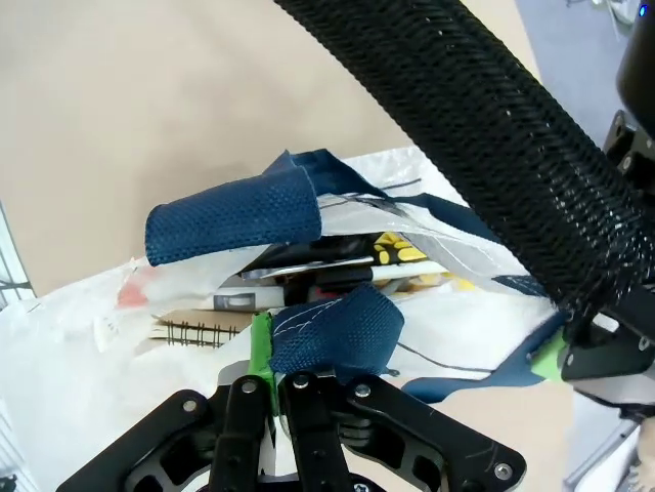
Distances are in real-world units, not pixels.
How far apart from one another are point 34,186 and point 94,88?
11.3 cm

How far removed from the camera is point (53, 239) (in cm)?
29.6

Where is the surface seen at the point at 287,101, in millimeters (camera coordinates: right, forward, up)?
(-36, 313, 134)

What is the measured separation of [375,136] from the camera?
330 mm

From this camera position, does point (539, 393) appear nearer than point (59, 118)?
No

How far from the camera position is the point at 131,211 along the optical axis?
30.7 centimetres

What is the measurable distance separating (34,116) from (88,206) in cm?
11.7

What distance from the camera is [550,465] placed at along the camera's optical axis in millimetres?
459

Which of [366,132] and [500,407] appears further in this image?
[500,407]

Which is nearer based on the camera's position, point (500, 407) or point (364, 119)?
point (364, 119)

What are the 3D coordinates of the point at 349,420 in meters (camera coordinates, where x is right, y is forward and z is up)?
(0.006, 0.100, -0.048)

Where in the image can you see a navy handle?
(336, 330)

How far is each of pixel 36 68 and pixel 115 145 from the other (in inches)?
5.43

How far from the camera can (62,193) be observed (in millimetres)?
290

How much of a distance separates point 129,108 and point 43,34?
15.0 cm

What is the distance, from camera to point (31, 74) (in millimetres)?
259

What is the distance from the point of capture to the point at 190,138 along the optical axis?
30.5 cm

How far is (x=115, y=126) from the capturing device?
29.0 centimetres
